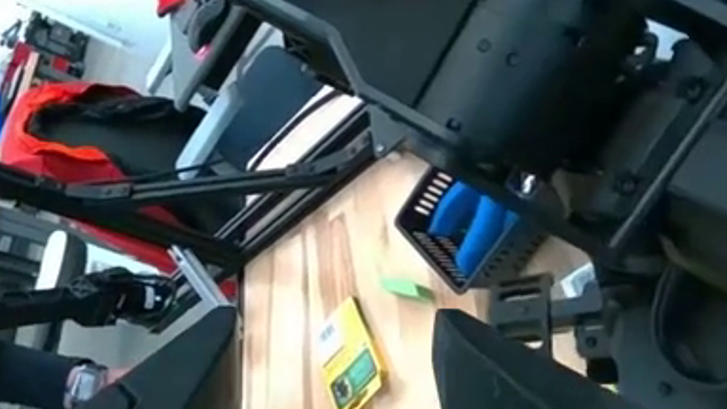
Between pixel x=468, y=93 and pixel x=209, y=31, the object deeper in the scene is pixel x=209, y=31.
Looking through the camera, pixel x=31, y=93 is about 1.56 m away.
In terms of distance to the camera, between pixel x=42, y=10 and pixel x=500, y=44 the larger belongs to pixel x=42, y=10.
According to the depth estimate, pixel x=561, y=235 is 0.20 m from the camera.
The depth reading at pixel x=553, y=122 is 0.19 m.
